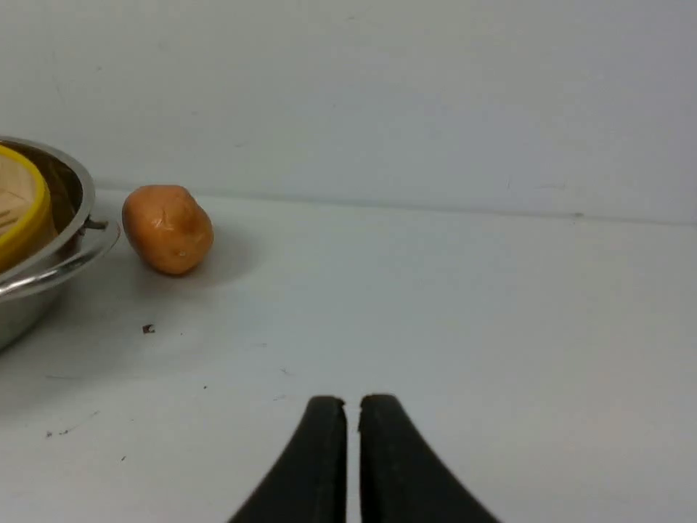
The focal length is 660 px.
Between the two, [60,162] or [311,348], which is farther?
[60,162]

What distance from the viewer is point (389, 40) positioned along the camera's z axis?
528mm

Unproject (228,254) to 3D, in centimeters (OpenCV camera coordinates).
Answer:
(-9.7, -0.6, 53.1)

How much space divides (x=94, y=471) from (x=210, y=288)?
174mm

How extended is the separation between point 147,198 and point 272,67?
15.9 cm

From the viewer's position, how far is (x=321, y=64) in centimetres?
54.3

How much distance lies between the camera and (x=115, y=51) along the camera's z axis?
550 mm

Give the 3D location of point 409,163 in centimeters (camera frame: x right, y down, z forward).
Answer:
(5.4, -8.6, 58.5)

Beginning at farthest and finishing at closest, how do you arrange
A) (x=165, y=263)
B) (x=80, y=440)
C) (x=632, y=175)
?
(x=632, y=175)
(x=165, y=263)
(x=80, y=440)

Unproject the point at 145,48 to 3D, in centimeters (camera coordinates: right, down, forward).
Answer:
(-16.8, -17.6, 54.7)

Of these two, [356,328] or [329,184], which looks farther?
[329,184]

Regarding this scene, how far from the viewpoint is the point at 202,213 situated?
485 millimetres

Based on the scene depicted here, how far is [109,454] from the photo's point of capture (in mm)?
355

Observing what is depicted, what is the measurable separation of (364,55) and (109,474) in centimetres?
36.6

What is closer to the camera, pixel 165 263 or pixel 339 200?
pixel 165 263

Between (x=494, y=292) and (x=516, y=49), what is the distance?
0.192 meters

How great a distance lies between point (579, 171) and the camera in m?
0.576

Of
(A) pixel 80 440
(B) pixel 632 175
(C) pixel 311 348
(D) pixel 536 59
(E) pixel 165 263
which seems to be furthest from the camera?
(B) pixel 632 175

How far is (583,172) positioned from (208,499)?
416 mm

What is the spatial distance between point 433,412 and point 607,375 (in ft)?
0.396

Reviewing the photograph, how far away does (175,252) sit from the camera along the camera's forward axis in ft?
1.542

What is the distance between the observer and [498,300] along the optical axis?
0.489 m

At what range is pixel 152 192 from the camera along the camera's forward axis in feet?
1.583
